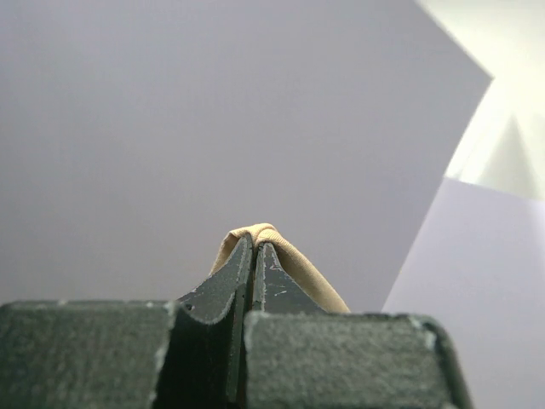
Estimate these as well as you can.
Input: Please compute the straight-line distance between point 379,159 and point 464,192. Answer in inches. Just the number.
Output: 12.9
Input: is point 113,83 behind point 413,86 depth-wise
Output: No
Input: Estimate how far from the lens point 445,250 is. Answer in inches. Just the number.
Output: 39.4
Input: I'm trying to tell which is farther from the camera, point 121,159 or point 379,159.
Output: point 379,159
Input: Which is farther out, point 464,192 or point 177,95?
Output: point 464,192
